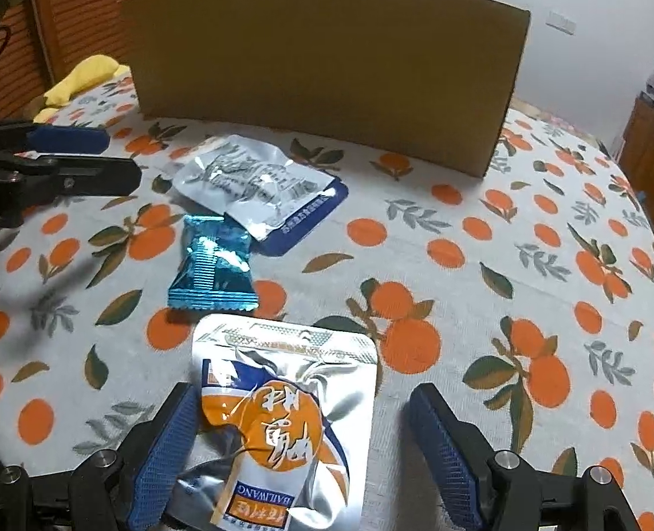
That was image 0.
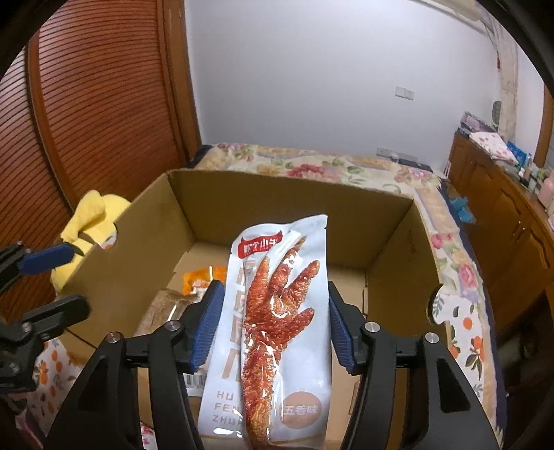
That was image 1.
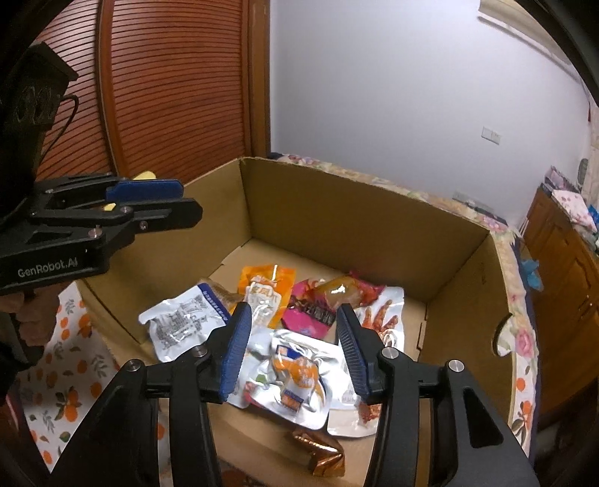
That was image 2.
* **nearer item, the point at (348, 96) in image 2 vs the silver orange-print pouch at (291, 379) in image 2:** silver orange-print pouch at (291, 379) in image 2
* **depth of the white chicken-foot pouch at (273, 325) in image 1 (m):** 0.099
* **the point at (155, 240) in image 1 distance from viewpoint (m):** 0.244
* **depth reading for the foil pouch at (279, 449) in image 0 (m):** 0.095
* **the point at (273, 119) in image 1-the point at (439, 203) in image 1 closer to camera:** point at (439, 203) in image 1
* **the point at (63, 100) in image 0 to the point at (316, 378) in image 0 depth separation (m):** 0.384
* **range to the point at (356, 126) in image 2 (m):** 1.650
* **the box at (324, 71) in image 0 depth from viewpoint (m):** 0.207
